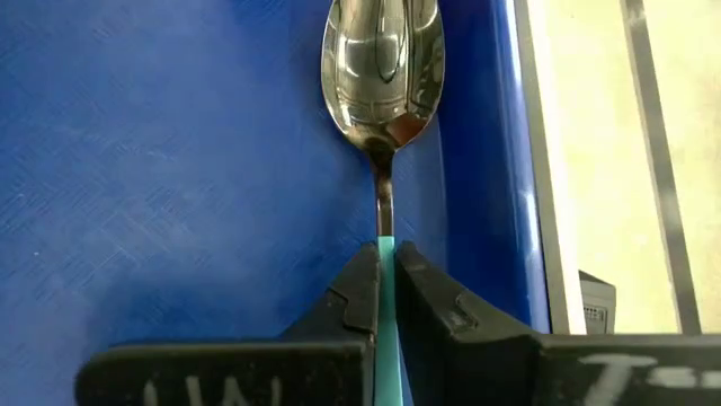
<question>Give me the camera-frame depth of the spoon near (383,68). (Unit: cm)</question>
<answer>I'd say 11.8 cm.</answer>
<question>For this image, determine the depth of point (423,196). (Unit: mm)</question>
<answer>Point (423,196) sits about 132 mm away.</answer>
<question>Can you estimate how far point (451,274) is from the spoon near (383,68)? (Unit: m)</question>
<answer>They're about 0.074 m apart.</answer>
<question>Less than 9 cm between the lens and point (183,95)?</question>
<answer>no</answer>
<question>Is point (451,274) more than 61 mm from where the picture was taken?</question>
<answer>yes</answer>
